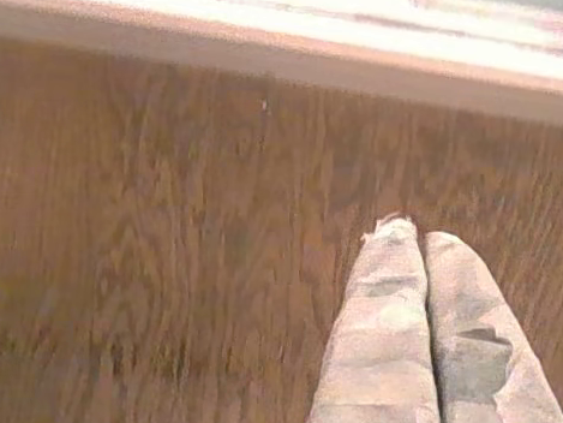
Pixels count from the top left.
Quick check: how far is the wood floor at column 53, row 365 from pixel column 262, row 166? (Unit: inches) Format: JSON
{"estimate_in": 10.4}
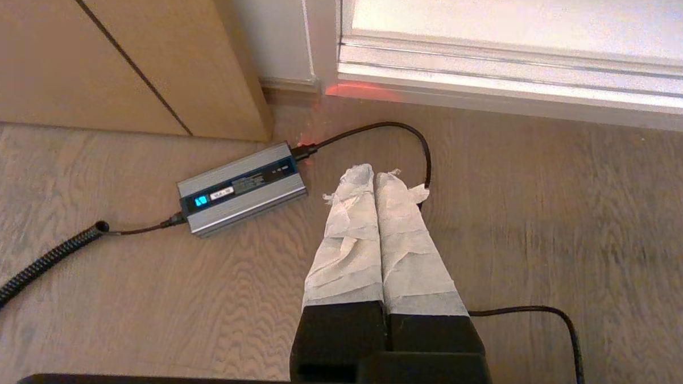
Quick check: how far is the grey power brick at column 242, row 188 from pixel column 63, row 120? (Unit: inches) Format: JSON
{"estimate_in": 15.9}
